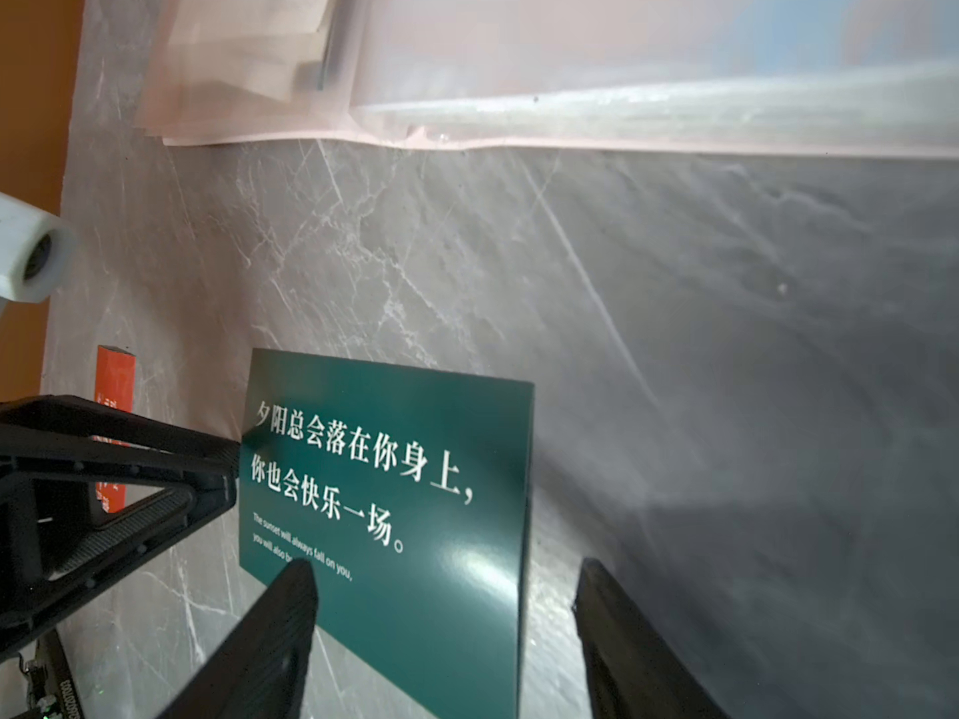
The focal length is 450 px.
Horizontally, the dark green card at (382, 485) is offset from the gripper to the left.
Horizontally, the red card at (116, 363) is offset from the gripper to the left.
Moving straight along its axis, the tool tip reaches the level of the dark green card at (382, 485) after 5 cm.
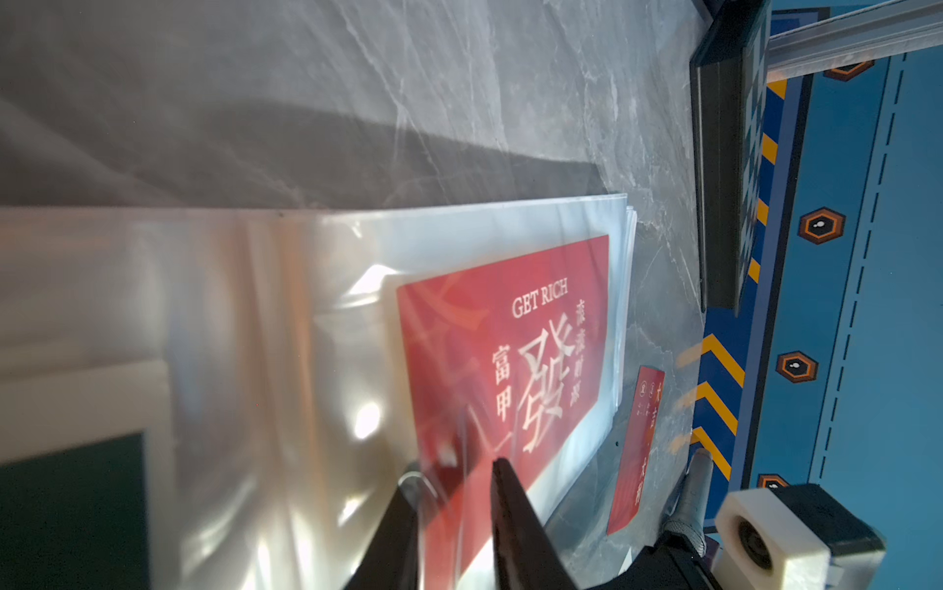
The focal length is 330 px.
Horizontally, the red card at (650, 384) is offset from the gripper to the right.
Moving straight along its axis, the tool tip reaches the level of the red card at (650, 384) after 19 cm.
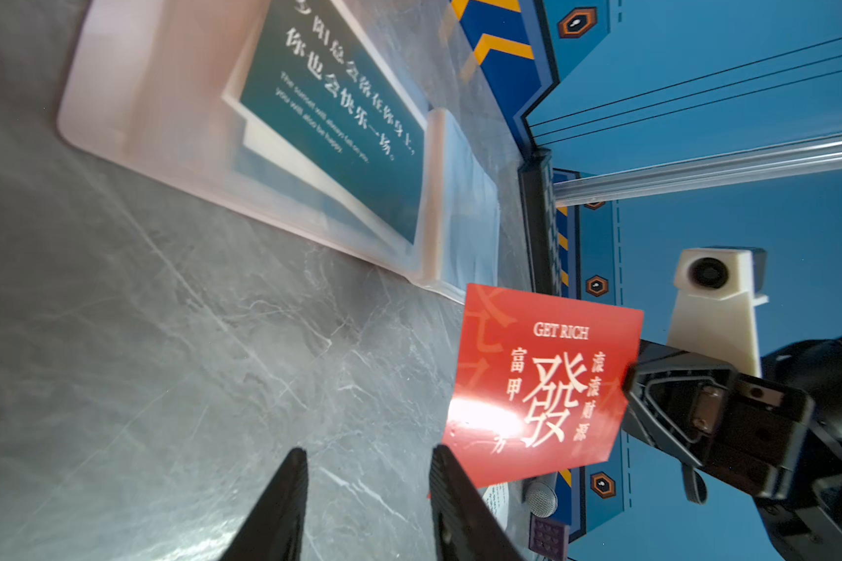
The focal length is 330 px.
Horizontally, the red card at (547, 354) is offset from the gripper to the right.
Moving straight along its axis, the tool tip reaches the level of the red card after 7 cm.
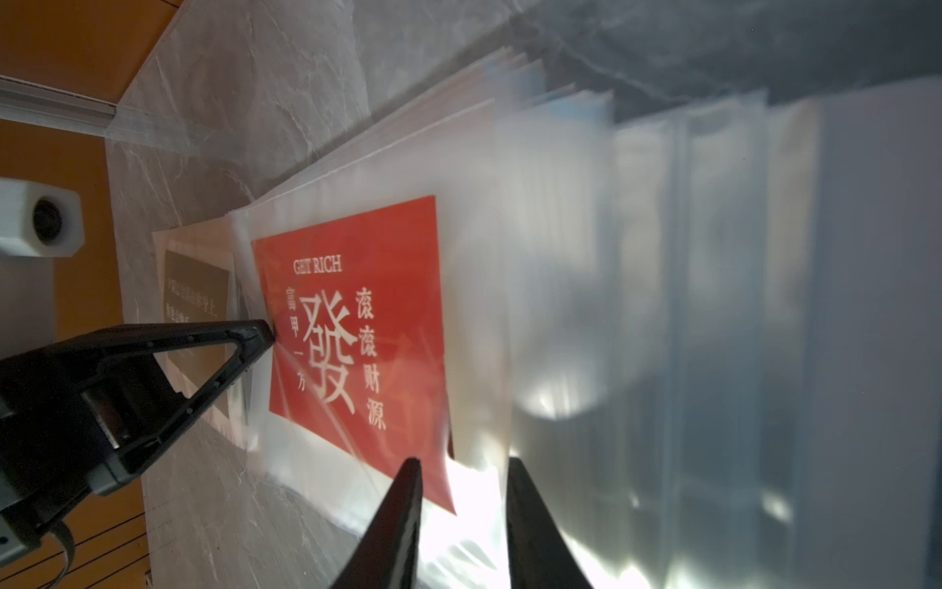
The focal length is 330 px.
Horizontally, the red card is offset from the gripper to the left.
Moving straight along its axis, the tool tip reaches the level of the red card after 6 cm.
